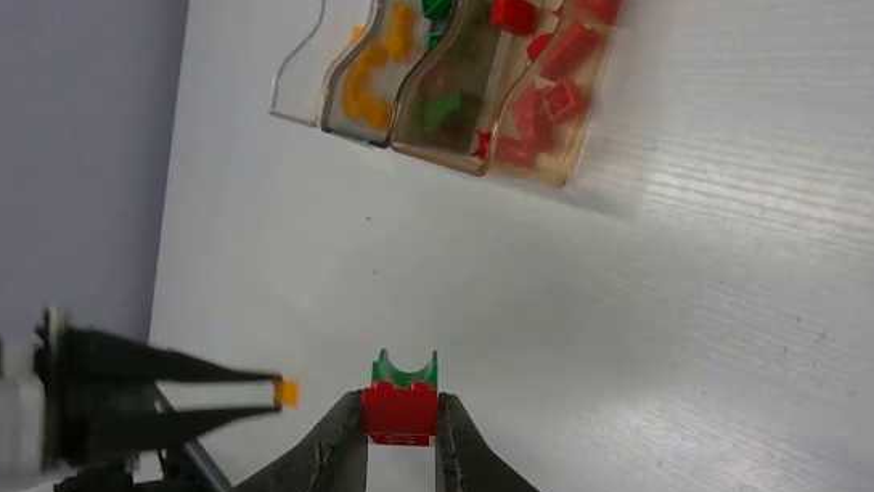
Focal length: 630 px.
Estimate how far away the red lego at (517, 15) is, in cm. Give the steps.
Physical span ~ 2.8 cm
Endpoints: (491, 3), (536, 25)
Span in the image = sqrt((536 - 491)**2 + (25 - 3)**2) = 50 px
Distance from the camera = focal length * physical span / span in the image = 630 * 2.8 / 50 = 35.3 cm
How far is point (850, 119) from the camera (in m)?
0.236
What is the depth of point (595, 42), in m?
0.317
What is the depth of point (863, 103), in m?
0.233
